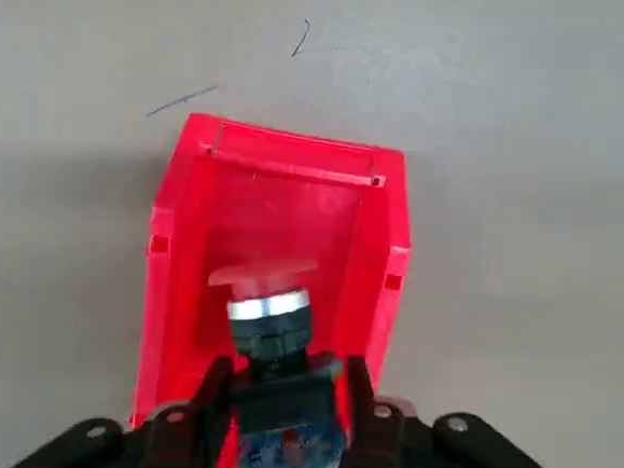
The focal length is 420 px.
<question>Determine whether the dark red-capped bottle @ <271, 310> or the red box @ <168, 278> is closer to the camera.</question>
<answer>dark red-capped bottle</answer>
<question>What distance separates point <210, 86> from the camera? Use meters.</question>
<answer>0.228</answer>
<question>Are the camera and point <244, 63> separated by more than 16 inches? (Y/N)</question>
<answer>N.</answer>
